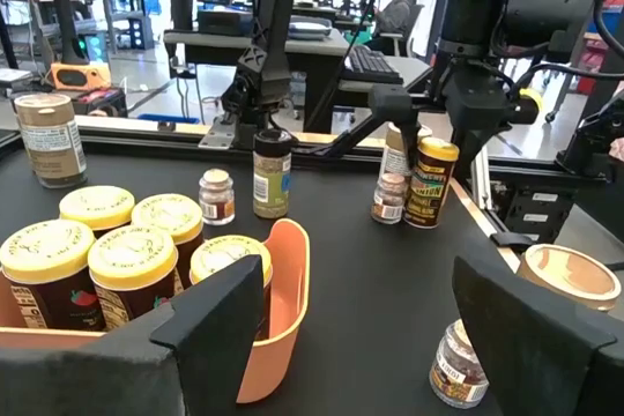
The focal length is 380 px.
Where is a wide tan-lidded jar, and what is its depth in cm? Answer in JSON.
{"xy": [45, 113], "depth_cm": 45.2}
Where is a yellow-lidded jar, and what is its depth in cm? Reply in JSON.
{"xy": [132, 255], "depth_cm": 22.1}
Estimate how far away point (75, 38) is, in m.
3.633
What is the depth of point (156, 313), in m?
0.071
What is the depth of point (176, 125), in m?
0.737
